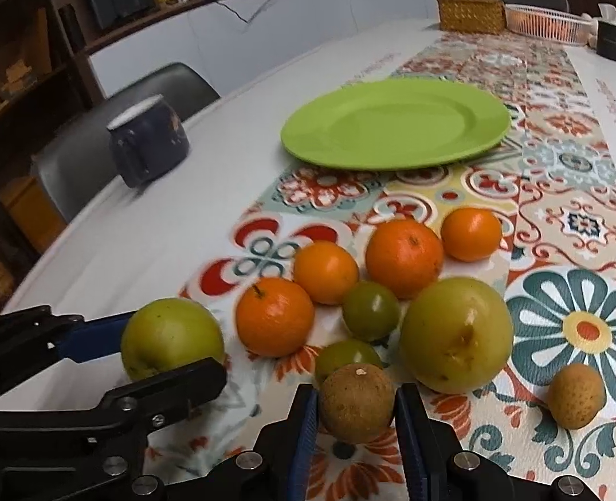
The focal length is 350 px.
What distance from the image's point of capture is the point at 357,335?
158mm

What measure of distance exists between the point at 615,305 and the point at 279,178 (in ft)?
0.89

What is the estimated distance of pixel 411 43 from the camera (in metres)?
0.64

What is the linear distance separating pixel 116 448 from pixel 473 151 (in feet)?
0.88

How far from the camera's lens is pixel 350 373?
0.11 meters

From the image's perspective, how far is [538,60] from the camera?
478 millimetres

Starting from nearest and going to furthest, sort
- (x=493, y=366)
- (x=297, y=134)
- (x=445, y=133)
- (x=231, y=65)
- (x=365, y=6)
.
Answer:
1. (x=493, y=366)
2. (x=445, y=133)
3. (x=297, y=134)
4. (x=231, y=65)
5. (x=365, y=6)

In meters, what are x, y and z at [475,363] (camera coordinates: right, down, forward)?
(0.059, 0.039, 0.110)

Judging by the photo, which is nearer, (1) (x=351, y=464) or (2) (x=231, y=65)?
(1) (x=351, y=464)

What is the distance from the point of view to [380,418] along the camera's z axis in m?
0.10

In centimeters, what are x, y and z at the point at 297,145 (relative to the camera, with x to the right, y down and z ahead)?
(-1.1, -9.3, 30.7)

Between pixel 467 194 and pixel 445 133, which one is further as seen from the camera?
pixel 445 133

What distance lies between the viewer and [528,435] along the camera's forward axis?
0.366ft

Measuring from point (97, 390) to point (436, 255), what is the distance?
0.22m

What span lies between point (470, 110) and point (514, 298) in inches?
8.88

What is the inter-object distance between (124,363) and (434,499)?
0.13m

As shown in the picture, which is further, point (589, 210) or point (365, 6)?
point (365, 6)

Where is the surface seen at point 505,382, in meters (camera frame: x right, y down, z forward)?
(0.088, 0.058, 0.133)

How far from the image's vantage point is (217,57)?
3.643ft

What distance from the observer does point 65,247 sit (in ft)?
1.18

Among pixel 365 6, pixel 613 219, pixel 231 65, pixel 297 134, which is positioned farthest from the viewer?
pixel 365 6

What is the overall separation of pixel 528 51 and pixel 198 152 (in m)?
0.65

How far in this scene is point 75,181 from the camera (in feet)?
1.48
